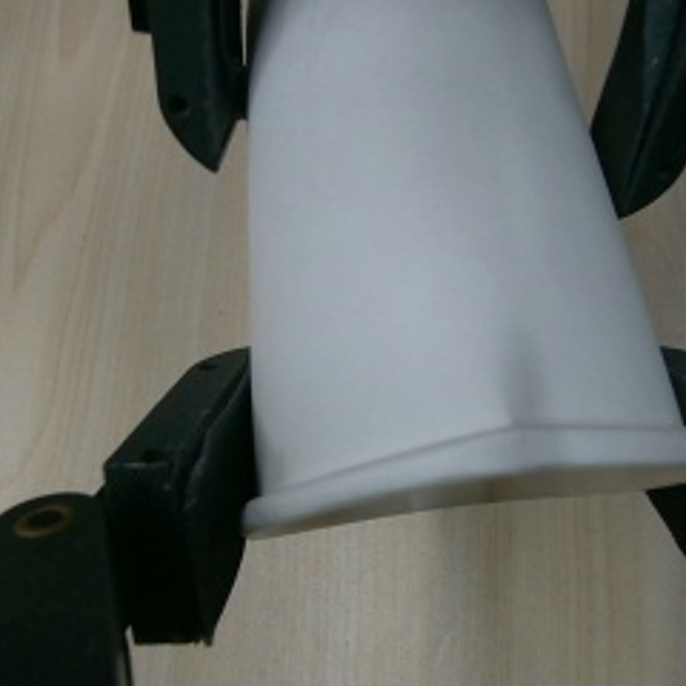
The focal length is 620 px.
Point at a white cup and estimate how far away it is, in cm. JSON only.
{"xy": [461, 384], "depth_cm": 6.1}
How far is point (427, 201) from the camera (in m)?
0.069
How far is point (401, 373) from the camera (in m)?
0.063
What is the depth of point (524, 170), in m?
0.073
